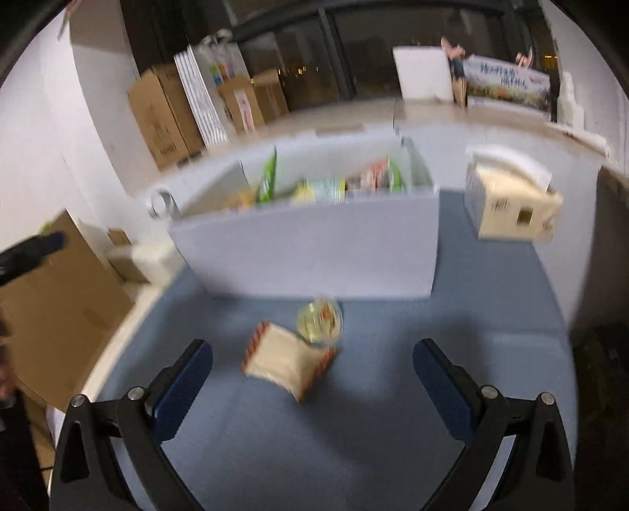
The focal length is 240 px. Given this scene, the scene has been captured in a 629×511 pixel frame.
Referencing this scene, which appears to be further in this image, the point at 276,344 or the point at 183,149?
the point at 183,149

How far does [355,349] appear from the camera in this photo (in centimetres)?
20.9

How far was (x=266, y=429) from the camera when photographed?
172mm

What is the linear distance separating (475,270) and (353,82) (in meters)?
0.83

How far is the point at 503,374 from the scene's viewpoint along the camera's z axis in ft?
0.47

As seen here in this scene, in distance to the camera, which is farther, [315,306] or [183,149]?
[183,149]

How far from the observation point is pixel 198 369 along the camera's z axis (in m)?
0.09

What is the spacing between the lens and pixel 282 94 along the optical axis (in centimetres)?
75.0

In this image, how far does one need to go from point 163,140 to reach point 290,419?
940 mm

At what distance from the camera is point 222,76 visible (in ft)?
2.03

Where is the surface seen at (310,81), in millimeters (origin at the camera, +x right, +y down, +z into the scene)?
(4, -737, 726)

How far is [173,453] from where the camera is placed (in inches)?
6.28

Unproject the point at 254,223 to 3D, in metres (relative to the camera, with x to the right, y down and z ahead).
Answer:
(-0.048, -0.042, 0.203)

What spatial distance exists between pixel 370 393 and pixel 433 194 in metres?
0.16

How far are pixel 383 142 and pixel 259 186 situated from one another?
0.19 meters

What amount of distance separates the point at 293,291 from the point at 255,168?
0.24 m

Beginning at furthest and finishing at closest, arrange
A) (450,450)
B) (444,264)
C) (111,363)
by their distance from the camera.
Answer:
(111,363)
(444,264)
(450,450)

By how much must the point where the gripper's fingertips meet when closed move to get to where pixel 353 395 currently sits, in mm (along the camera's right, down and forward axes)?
(35, 65, 49)

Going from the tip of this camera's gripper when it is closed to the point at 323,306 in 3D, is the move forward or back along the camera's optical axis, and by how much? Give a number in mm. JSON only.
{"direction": "forward", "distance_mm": 87}

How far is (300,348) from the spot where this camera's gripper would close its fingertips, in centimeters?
8.6

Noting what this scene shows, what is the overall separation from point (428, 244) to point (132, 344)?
40.3 centimetres

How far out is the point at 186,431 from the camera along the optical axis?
0.18 metres

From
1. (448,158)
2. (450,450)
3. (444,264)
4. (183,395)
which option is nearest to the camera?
(183,395)

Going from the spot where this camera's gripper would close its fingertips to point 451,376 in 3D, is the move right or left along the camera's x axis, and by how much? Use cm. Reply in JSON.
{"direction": "right", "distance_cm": 5.0}

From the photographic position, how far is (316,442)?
155mm

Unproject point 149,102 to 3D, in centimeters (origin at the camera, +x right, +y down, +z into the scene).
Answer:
(-56.3, -59.6, 55.1)

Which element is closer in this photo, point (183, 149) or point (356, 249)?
point (356, 249)
